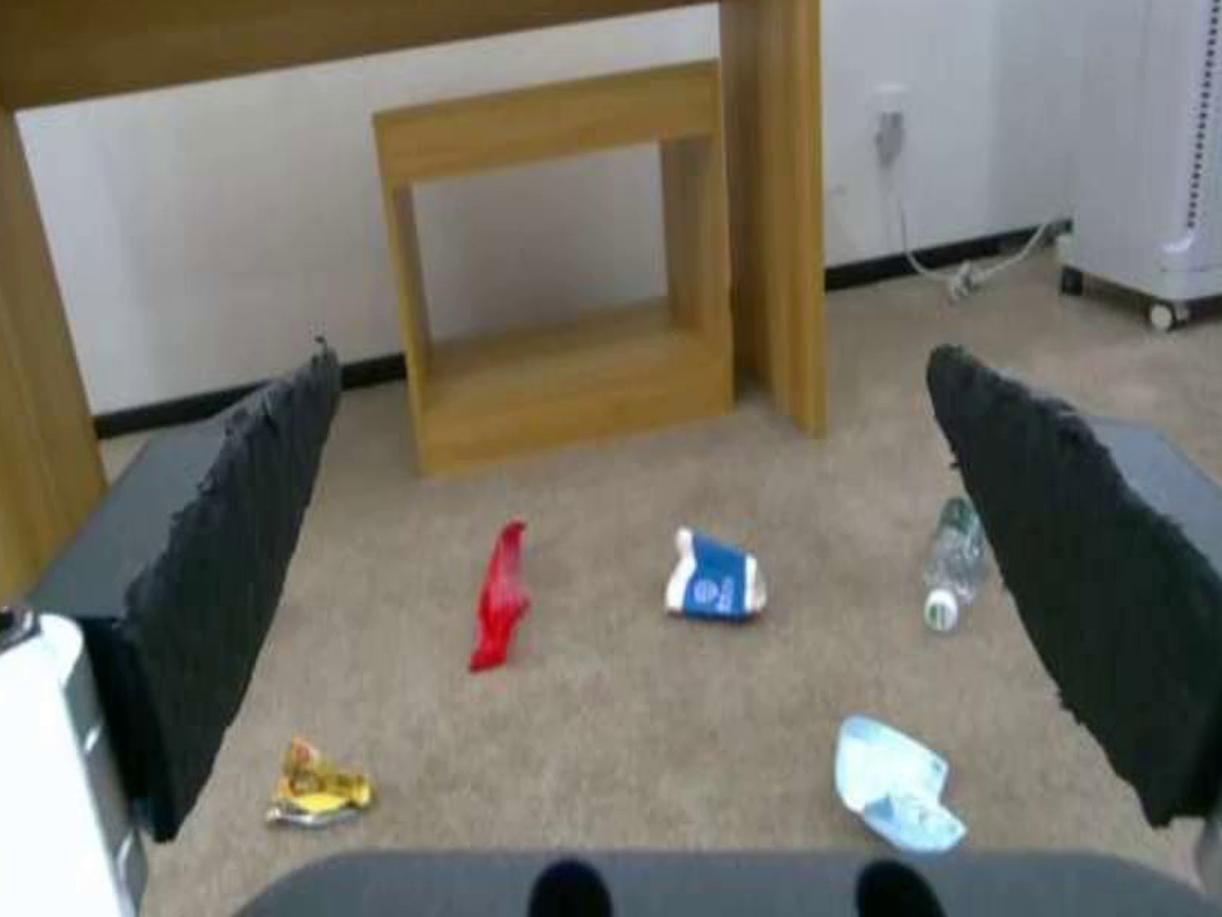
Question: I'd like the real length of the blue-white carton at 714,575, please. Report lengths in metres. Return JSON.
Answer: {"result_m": 0.115}

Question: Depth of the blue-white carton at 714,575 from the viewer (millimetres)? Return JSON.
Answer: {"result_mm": 858}

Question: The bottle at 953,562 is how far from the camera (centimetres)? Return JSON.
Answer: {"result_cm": 82.6}

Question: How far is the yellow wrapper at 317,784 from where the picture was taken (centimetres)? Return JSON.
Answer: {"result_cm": 70.1}

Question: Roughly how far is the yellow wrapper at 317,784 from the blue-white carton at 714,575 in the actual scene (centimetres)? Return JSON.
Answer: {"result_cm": 46.6}

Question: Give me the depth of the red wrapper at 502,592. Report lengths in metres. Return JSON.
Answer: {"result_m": 0.917}

